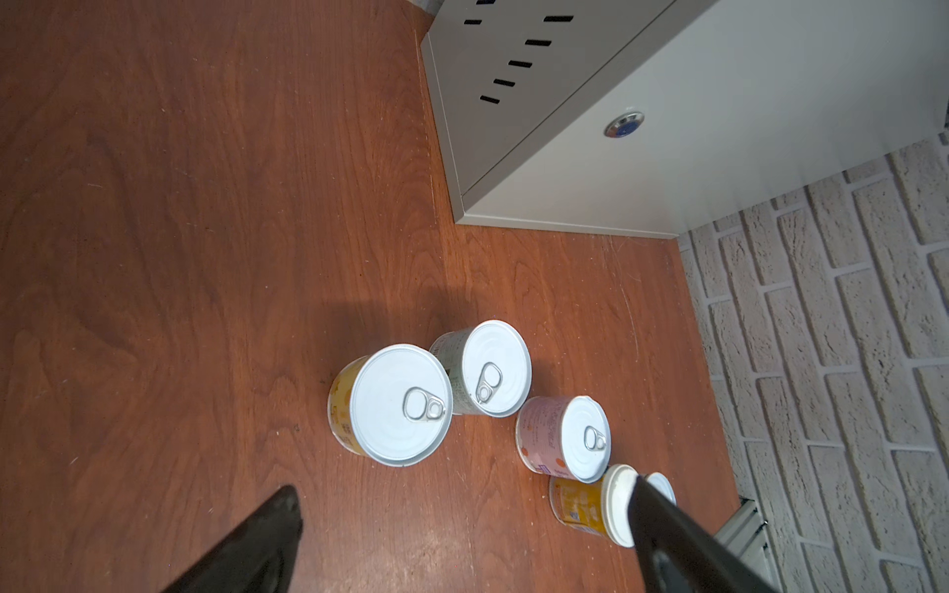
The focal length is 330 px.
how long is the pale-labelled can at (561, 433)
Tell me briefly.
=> I'd say 3.8 in.
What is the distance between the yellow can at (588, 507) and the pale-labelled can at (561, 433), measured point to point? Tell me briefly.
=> Roughly 3.1 in.
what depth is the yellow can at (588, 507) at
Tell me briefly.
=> It's about 12.6 in away.
